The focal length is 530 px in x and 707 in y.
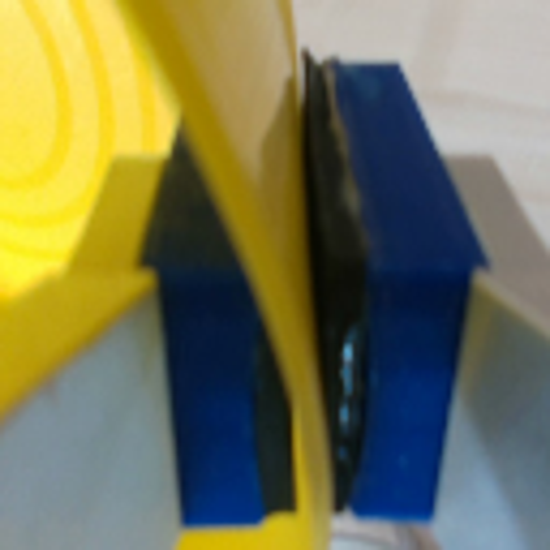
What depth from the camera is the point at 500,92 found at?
228mm

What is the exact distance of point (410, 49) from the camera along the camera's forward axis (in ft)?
0.72

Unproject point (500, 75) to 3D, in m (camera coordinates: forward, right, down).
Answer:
(0.223, 0.094, -0.062)

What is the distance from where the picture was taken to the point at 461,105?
0.23 metres

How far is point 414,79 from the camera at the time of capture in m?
0.23

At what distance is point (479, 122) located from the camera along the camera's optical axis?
23.5 centimetres

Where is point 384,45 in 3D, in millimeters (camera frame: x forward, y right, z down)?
(218, 44, -70)

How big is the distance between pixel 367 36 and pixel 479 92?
0.05 metres

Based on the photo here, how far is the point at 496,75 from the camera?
224mm

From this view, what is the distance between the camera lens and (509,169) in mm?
248

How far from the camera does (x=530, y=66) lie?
22.1 centimetres

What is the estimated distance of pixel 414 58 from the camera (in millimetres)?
221

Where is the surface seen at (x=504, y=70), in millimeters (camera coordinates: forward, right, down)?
(222, 95, -63)
